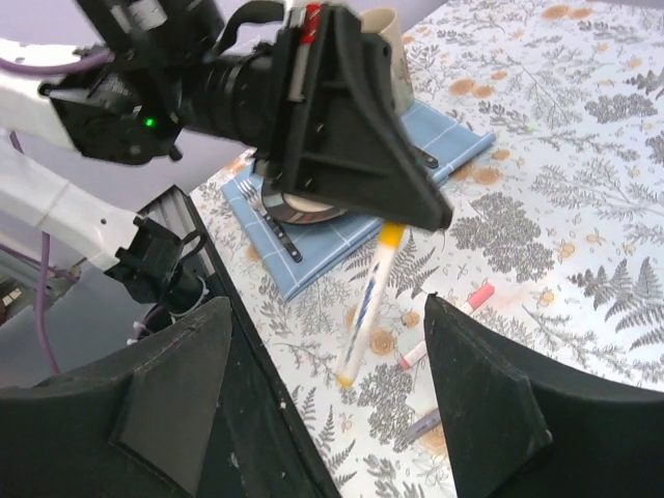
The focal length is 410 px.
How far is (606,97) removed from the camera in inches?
19.97

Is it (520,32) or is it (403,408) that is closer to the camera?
(403,408)

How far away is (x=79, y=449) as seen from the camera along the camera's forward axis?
0.06 meters

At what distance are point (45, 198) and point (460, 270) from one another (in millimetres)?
446

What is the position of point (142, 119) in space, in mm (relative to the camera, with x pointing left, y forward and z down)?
(127, 271, -90)

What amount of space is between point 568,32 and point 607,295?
0.45 meters

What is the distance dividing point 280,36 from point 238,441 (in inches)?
15.65

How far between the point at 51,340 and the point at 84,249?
13.64 inches

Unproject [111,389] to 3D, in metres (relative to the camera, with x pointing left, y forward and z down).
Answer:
(0.038, 0.070, 0.023)

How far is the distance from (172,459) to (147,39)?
228 mm

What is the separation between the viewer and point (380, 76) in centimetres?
22.7

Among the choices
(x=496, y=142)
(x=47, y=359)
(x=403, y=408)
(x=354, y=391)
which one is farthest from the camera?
(x=47, y=359)

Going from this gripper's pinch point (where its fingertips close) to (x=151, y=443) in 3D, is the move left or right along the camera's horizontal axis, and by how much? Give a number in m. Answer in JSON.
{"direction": "left", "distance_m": 0.036}

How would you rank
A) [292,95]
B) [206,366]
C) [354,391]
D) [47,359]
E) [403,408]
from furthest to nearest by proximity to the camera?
[47,359]
[354,391]
[403,408]
[292,95]
[206,366]

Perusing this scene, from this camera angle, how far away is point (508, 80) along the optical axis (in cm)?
59.9

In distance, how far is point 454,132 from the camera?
0.58 metres

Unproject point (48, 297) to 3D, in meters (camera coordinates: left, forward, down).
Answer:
(0.541, 0.768, 0.083)

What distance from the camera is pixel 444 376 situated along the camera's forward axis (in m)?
0.12

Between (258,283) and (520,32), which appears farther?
(520,32)

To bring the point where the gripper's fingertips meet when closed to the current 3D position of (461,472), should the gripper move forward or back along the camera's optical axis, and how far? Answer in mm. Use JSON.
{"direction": "back", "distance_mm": 41}

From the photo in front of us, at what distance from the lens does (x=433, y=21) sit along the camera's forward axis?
0.79 meters

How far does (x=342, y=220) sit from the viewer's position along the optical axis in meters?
0.56

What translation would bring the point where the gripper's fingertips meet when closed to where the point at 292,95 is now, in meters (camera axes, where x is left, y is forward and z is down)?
(0.020, 0.067, -0.103)

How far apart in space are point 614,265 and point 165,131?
412mm

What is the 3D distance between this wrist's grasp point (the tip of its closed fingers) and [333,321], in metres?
0.33

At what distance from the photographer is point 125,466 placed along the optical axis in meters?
0.07

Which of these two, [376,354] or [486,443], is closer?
[486,443]
